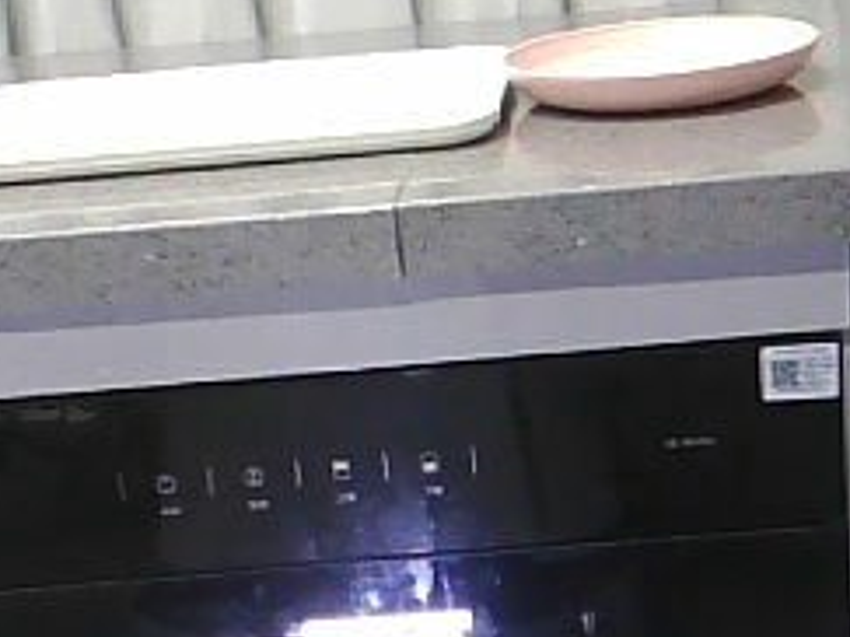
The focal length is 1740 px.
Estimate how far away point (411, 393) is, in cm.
91.3
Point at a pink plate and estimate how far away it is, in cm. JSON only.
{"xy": [613, 85], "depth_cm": 98.9}
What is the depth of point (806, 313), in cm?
89.4
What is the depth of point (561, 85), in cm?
100.7
